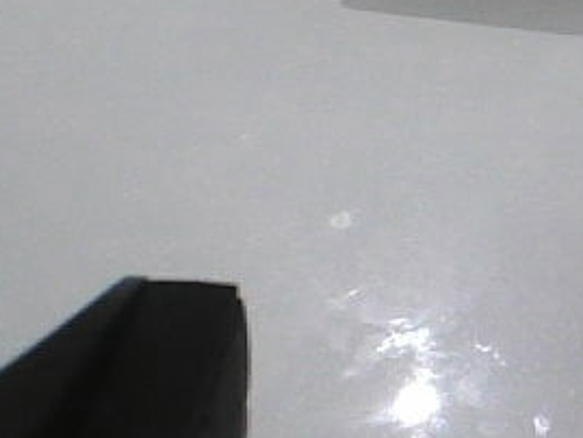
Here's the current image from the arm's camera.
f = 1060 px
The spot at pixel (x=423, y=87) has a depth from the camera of 18 in.
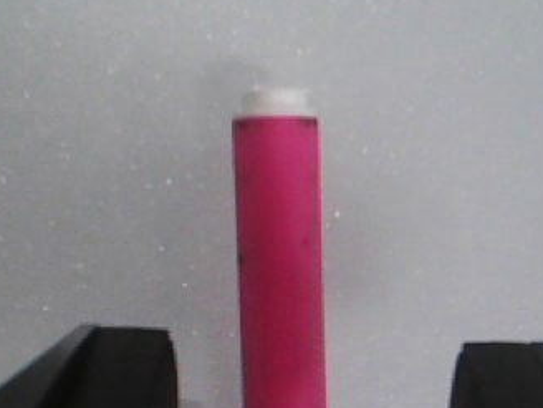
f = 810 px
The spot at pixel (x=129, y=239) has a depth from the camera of 6 in.
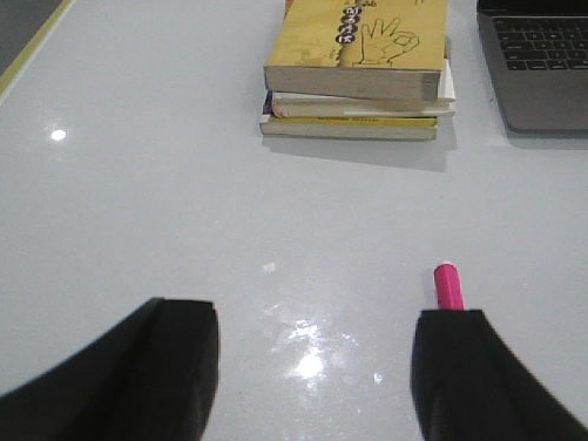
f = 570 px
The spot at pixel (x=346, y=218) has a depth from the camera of 17 in.
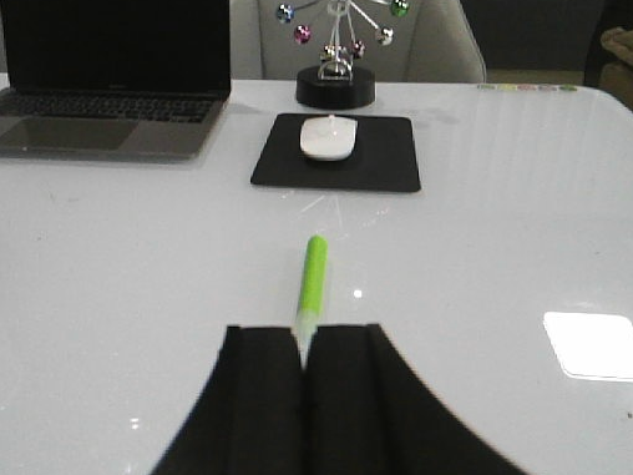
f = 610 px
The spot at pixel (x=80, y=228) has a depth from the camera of 20 in.
